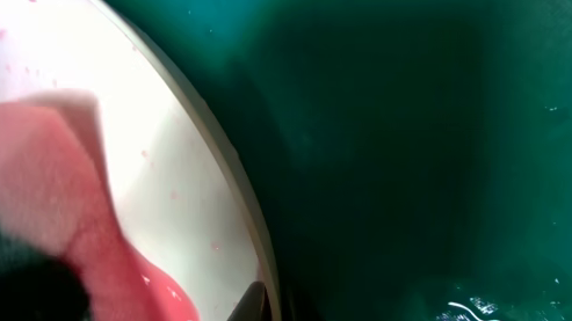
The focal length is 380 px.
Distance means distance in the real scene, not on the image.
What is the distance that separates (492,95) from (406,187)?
0.024 meters

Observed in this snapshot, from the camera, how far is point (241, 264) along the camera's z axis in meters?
0.099

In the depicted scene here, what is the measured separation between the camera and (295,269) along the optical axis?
0.094m

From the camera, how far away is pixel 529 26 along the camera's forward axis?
0.219ft

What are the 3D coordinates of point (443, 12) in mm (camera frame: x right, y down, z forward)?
(29, -27, 70)

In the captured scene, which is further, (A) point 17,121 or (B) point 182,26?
(A) point 17,121

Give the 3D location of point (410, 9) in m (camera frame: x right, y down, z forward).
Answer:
(0.023, -0.028, 0.072)

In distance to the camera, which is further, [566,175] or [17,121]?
[17,121]

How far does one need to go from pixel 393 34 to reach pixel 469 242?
0.045 meters

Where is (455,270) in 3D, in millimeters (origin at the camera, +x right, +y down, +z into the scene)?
(36, 24, 81)

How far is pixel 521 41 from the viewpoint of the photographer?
6.8 centimetres

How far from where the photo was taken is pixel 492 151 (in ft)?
0.241

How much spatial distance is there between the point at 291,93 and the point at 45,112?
0.077 metres

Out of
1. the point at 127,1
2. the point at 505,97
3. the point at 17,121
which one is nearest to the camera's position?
the point at 505,97

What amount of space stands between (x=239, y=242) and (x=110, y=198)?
41 mm

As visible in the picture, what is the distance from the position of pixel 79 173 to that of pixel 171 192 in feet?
0.100

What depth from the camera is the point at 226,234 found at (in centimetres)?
9.8

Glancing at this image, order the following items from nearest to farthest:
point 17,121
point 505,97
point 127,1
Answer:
1. point 505,97
2. point 127,1
3. point 17,121

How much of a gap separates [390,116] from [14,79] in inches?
4.26

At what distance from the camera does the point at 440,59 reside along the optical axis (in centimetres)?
7.2

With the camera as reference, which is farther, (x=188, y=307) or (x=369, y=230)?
(x=188, y=307)

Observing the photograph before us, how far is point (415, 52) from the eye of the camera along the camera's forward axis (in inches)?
2.88

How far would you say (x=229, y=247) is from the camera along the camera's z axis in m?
0.099
